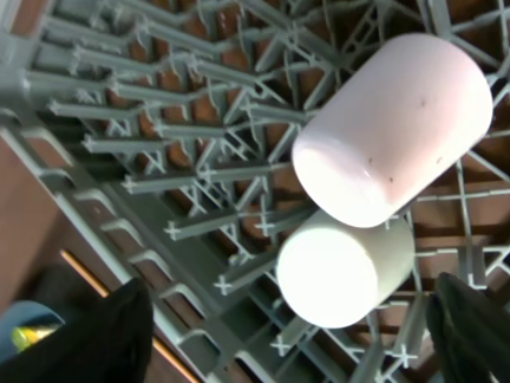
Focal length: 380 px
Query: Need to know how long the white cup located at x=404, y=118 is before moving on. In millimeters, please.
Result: 101mm
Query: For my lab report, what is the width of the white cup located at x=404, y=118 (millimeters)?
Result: 64mm
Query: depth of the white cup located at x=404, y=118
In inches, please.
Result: 6.8in
